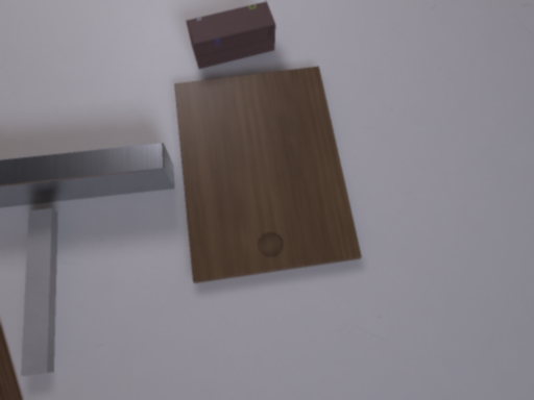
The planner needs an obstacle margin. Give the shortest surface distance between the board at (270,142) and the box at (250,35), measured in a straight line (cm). 1.6 cm.
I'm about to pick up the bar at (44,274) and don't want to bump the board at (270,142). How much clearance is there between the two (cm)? 9.5 cm.
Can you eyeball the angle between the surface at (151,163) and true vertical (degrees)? 90°.
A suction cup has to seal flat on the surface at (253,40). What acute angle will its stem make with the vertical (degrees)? 90°.
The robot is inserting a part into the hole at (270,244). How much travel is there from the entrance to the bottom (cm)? 0.4 cm.
